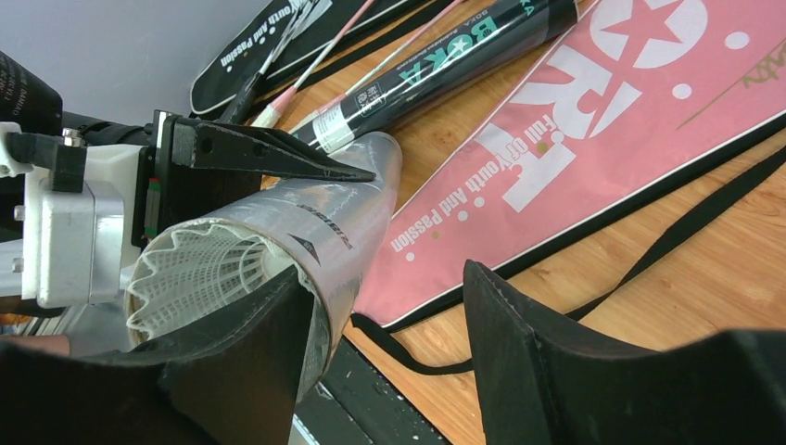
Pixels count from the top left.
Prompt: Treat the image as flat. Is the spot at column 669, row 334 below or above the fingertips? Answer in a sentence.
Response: In the image, the spot at column 669, row 334 is below the fingertips.

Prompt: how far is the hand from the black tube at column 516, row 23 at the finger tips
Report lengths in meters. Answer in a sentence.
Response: The gap between the jaw tips and the black tube at column 516, row 23 is about 0.366 meters.

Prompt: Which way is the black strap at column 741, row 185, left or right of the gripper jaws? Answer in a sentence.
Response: The black strap at column 741, row 185 lies to the gripper's right.

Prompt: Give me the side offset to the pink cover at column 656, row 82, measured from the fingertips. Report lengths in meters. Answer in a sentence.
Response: The left/right displacement of the pink cover at column 656, row 82 relative to the tool tip is 0.272 meters to the right.

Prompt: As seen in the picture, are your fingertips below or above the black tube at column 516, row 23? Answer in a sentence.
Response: The fingertips appear below the black tube at column 516, row 23 in the picture.

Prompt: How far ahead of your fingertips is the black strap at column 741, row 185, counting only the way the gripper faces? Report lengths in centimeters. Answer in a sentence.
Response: To be level with the black strap at column 741, row 185, the gripper must still advance 17.0 centimeters.

